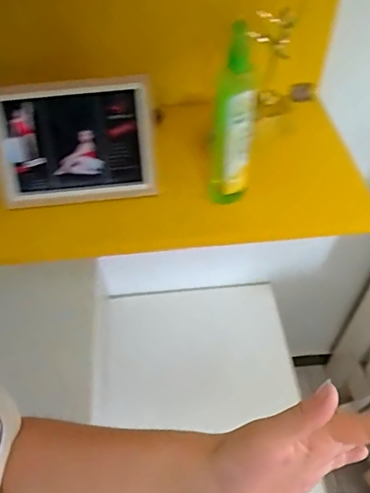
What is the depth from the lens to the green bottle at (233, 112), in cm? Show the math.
Opposite edges: (241, 20), (228, 203)
Real size parallel to the image plane: about 19.9 cm
Apparent size = sqrt((241 - 228)^2 + (203 - 20)^2) = 183 px
Focal length: about 450 px
Depth = focal length * real size / apparent size = 450 * 19.9 / 183 = 48.9 cm
